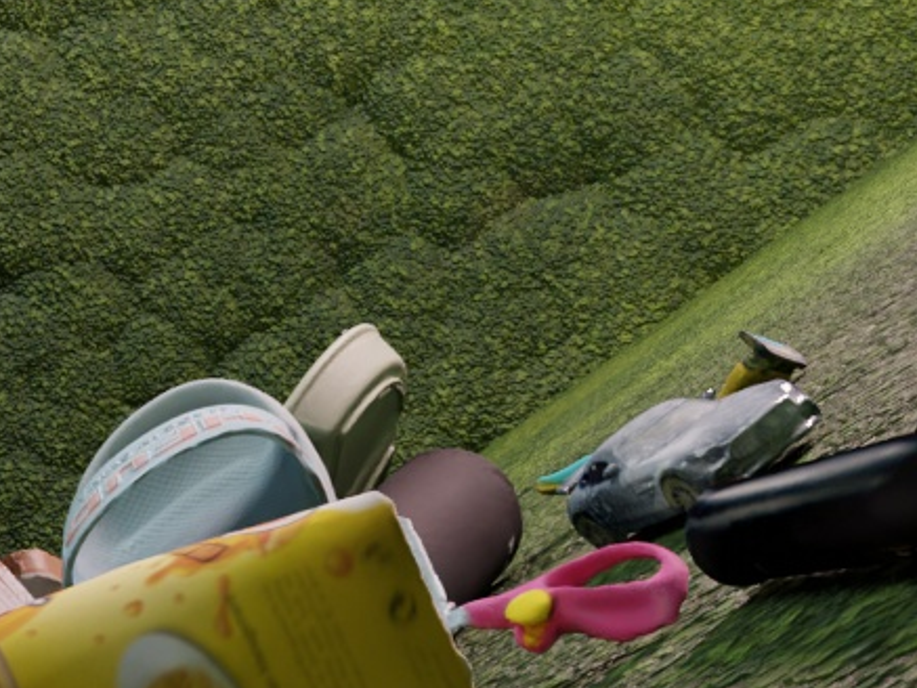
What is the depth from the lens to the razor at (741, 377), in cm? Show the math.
Edge pixels: (536, 480), (798, 351)
Real size across the view: about 12.9 cm
Size in the image = sqrt((798 - 536)^2 + (480 - 351)^2) = 292 px
Focal length: about 1930 px
Depth = focal length * real size / size in the image = 1930 * 12.9 / 292 = 85.3 cm
